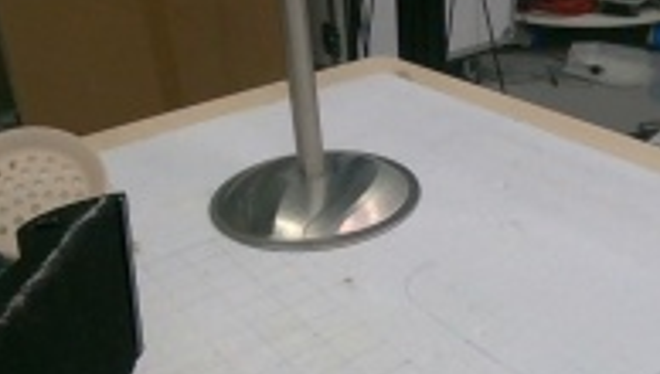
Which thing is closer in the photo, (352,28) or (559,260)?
(559,260)

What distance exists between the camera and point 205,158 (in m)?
0.609

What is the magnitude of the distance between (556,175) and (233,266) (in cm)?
23.8

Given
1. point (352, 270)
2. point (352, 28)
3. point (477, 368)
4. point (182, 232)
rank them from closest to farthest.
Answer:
point (477, 368) → point (352, 270) → point (182, 232) → point (352, 28)

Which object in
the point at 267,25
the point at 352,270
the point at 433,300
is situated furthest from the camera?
the point at 267,25

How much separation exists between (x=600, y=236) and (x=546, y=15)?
2.814 meters

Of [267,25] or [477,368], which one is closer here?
[477,368]

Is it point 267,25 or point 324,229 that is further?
point 267,25

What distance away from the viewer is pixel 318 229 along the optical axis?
0.472 m

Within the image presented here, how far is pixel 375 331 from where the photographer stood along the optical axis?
1.255ft

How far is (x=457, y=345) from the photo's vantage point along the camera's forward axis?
14.37 inches

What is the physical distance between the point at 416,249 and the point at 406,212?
0.045m

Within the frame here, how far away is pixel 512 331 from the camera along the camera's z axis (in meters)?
0.372

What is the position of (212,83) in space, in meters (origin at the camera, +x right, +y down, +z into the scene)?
(-0.341, -0.303, 2.191)

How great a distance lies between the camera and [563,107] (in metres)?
2.558

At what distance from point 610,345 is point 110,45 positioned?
1.899 meters

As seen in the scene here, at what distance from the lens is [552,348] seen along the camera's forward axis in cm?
35.6

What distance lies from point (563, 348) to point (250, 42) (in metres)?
1.936

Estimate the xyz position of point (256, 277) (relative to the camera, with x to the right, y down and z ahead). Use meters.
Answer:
(-0.043, 0.054, 0.441)

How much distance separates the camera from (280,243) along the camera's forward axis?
46.8cm

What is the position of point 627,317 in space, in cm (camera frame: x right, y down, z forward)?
(15.3, 6.7, 37.2)

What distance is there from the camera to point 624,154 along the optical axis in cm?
56.5

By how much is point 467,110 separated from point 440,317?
30.3cm
